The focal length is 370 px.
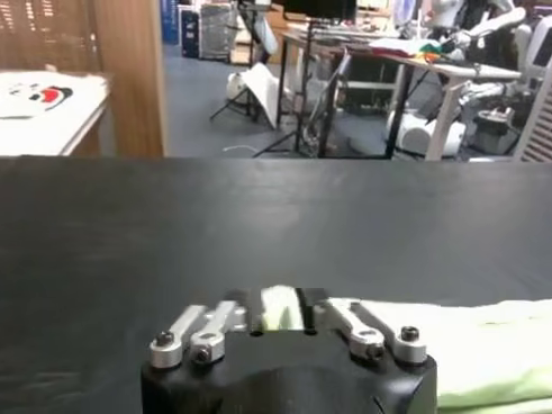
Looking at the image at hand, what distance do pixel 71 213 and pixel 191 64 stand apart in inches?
215.45

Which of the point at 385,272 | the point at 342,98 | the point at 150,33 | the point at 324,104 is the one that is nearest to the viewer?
the point at 385,272

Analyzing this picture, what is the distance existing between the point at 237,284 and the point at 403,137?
8.987 feet

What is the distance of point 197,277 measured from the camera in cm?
30.4

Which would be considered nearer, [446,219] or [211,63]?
[446,219]

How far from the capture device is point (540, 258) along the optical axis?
37.9cm

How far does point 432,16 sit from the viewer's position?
2.635 m

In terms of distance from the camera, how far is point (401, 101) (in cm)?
233.5

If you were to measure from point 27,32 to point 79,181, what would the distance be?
0.874 meters

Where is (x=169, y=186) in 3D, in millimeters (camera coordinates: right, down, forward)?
(-126, -24, 431)

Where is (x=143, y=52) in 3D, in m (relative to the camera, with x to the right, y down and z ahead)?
(-0.313, -0.363, 0.853)

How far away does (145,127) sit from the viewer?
0.942 metres

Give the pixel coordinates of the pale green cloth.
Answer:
(486, 332)

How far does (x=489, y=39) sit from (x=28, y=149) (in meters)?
2.822

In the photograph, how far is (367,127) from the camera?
11.153 feet

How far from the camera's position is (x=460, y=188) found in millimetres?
506

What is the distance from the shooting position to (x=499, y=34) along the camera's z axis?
2.423 metres

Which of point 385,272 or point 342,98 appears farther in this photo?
point 342,98
